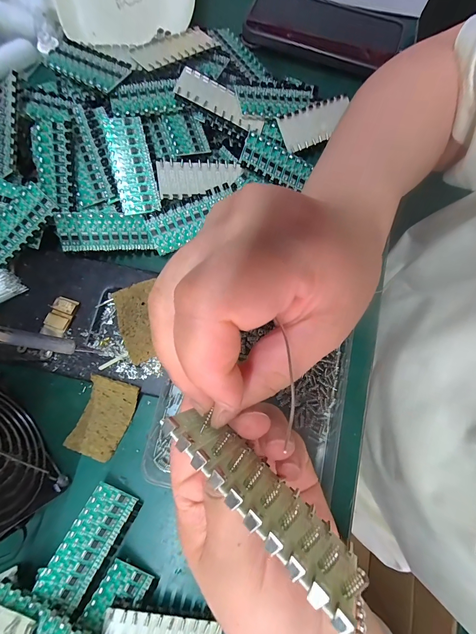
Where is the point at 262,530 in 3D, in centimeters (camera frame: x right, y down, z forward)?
(0.7, 6.4, 8.6)

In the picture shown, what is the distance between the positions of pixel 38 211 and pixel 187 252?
217mm

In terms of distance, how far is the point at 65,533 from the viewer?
0.655ft

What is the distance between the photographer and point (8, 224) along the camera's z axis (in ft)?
0.76

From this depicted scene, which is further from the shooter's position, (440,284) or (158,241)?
(158,241)

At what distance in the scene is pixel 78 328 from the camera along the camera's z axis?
0.768ft

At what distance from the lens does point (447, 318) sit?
0.19m

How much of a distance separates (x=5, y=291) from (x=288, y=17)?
0.41m

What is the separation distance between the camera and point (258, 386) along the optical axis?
10.5cm

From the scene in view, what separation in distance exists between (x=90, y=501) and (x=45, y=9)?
0.44 meters

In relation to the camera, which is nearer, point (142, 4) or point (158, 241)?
point (158, 241)

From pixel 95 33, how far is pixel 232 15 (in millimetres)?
157

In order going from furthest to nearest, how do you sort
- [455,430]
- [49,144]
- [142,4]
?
[142,4], [49,144], [455,430]

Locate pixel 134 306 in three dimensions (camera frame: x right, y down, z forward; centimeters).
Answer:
(-8.5, -0.8, 23.3)

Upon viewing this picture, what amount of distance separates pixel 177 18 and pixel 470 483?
45.0cm

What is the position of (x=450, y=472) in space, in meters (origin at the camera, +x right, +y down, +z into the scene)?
(0.131, 0.096, 0.176)

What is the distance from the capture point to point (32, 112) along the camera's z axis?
0.23 m

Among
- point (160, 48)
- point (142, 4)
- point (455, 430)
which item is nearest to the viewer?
point (455, 430)

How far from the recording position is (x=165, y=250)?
251 mm

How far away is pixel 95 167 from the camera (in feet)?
0.76

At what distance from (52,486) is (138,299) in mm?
151

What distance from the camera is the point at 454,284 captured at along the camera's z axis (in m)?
0.19

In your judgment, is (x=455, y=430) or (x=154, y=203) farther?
(x=154, y=203)
